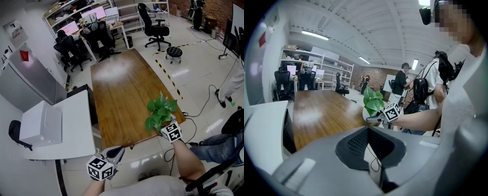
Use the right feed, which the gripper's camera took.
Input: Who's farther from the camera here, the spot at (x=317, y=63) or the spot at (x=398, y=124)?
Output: spot at (x=317, y=63)
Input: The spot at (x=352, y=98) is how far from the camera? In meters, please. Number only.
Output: 2.97
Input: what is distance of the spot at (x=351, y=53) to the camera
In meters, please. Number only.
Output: 3.29
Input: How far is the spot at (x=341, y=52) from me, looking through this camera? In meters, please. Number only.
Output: 3.04
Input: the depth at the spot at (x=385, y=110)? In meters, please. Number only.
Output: 0.29
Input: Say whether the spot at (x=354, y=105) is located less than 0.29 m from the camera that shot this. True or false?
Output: False.
